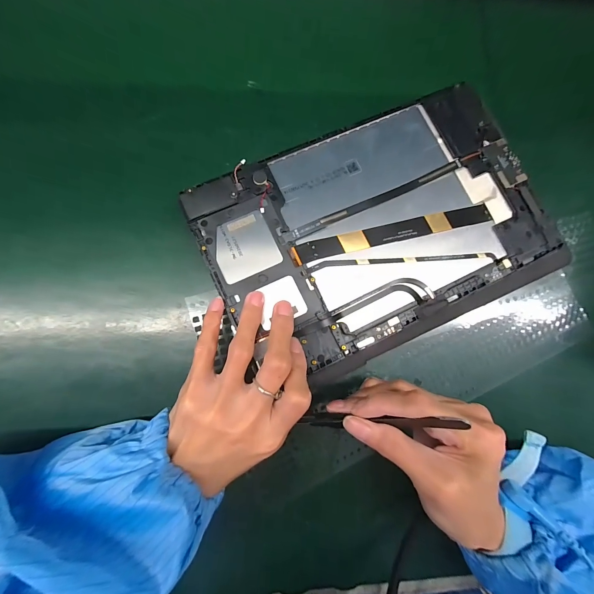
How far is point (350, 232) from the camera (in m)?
0.201
